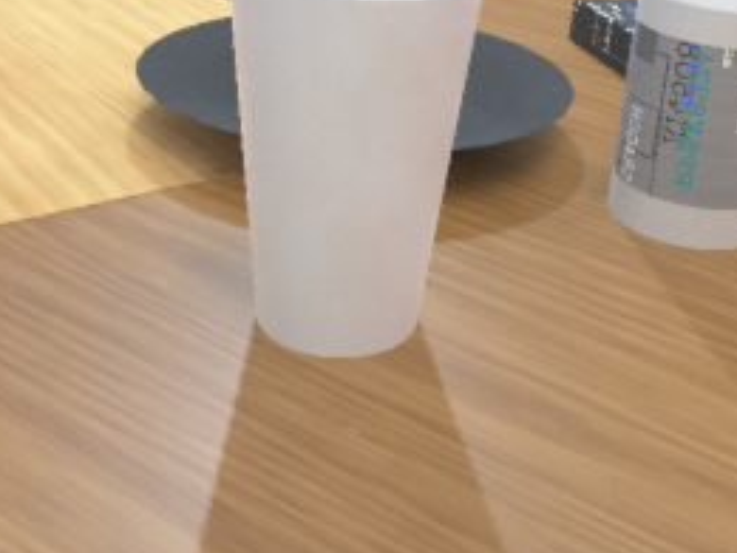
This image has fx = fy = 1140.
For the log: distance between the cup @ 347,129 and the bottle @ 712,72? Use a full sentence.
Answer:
The segment joining the cup @ 347,129 and the bottle @ 712,72 has a length of 141 mm.
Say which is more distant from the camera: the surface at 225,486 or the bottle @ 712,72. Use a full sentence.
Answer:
Comparing the surface at 225,486 with the bottle @ 712,72, the object at greater depth is the bottle @ 712,72.
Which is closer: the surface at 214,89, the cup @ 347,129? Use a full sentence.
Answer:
Of the surface at 214,89 and the cup @ 347,129, the one in front from the camera's view is the cup @ 347,129.
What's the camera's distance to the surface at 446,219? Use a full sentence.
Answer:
Measured from the camera, the surface at 446,219 is 387 mm away.
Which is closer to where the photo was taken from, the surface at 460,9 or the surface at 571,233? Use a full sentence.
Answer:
Comparing how far the surface at 460,9 and the surface at 571,233 are from the camera, the nearer is the surface at 460,9.
